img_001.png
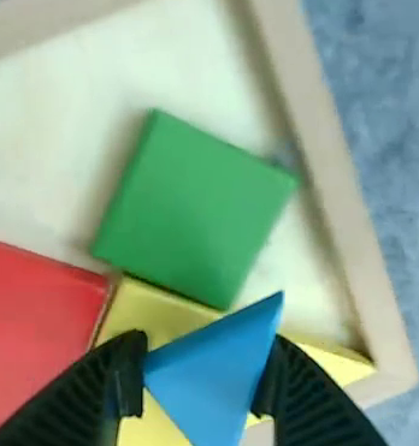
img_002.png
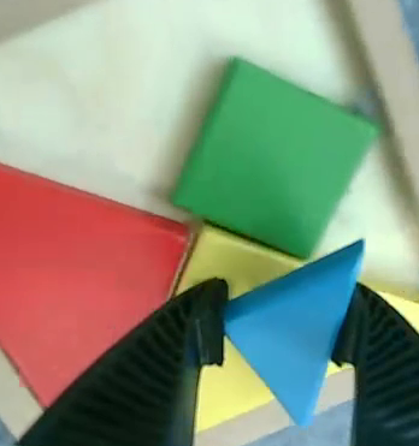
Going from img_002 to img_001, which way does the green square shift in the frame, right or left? Left
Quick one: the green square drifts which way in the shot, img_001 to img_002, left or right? Right
